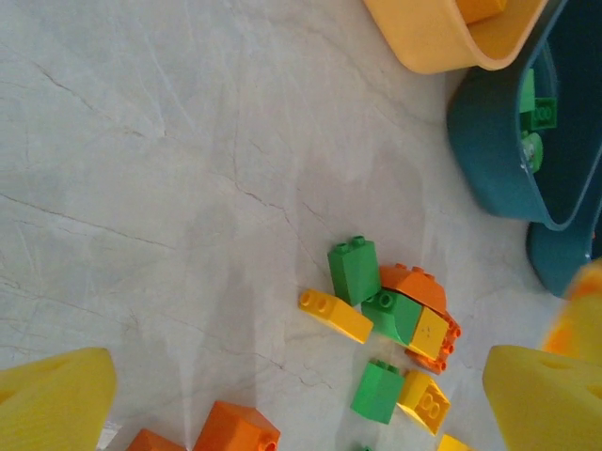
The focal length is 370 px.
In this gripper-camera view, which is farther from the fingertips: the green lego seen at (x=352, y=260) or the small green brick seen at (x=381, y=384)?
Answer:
small green brick
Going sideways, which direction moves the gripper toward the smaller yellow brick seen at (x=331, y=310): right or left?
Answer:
right
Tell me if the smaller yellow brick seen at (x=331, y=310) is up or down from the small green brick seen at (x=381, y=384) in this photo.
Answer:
up
